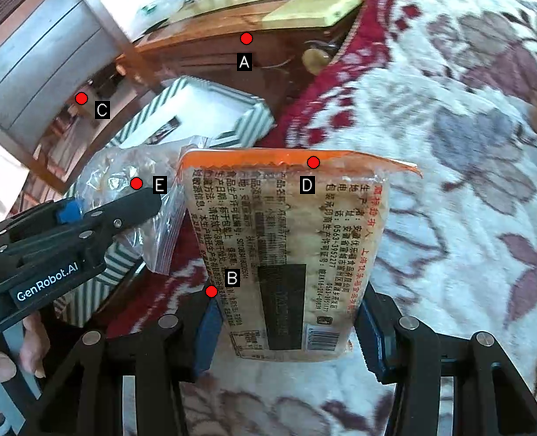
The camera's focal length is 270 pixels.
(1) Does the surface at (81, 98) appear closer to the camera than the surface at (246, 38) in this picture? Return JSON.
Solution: {"answer": false}
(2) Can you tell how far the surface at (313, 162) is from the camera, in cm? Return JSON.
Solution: {"answer_cm": 6.7}
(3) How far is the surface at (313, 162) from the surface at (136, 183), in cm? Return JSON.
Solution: {"answer_cm": 14.5}
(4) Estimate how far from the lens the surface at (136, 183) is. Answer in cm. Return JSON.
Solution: {"answer_cm": 17.0}
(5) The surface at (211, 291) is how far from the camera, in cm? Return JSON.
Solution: {"answer_cm": 9.7}
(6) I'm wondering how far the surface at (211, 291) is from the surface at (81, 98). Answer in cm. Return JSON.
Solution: {"answer_cm": 267.7}
